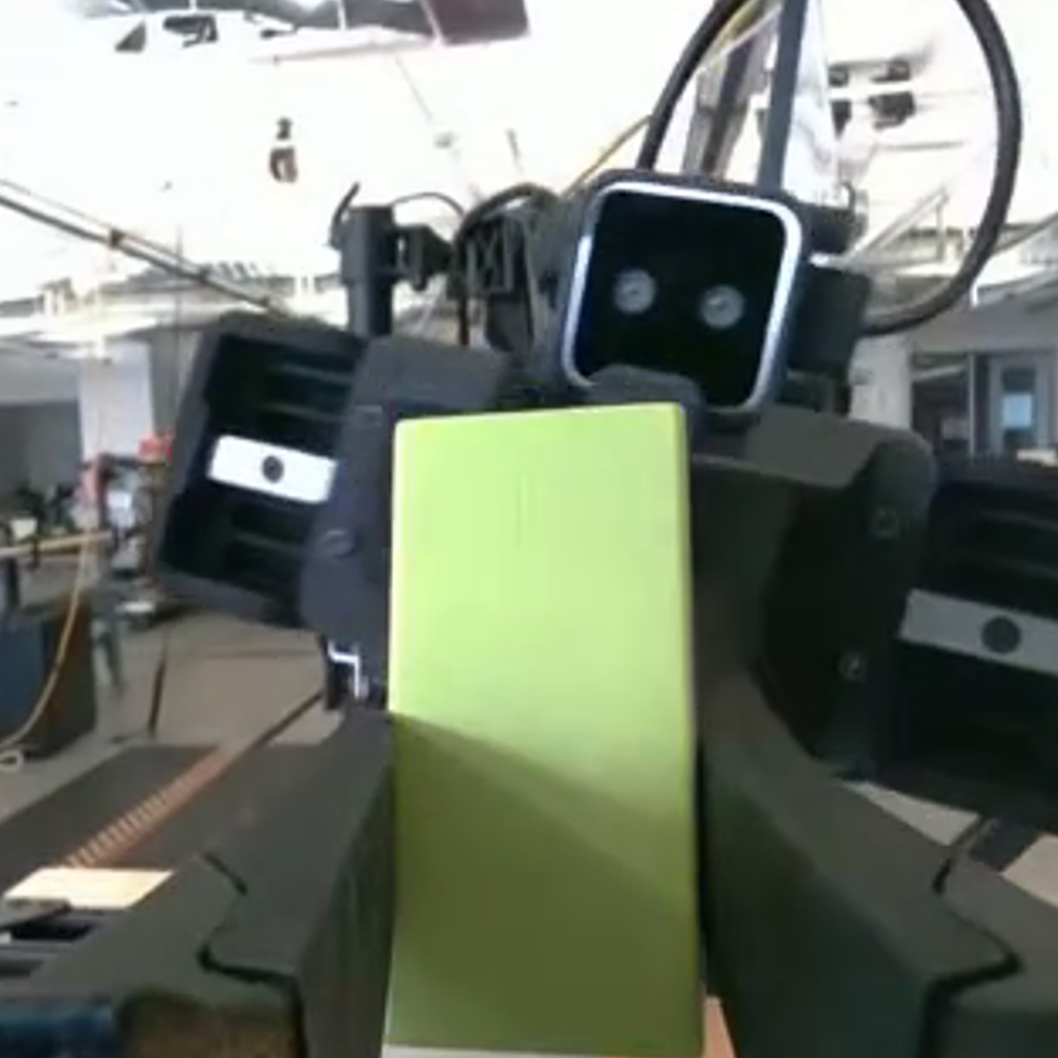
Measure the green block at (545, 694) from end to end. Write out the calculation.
Physical size ≈ 5.9 cm
Endpoints: (545, 414), (545, 1052)
Size in the image = 1052 - 414 = 638 px
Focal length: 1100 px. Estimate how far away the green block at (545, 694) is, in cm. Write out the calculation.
Depth = focal length · physical size / size in the image = 1100 · 5.9 / 638 = 10.2 cm
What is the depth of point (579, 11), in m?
4.019
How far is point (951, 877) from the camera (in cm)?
7.1
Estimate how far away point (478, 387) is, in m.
0.189
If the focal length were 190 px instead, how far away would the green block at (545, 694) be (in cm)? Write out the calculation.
Depth = focal length · physical size / size in the image = 190 · 5.9 / 638 = 1.8 cm
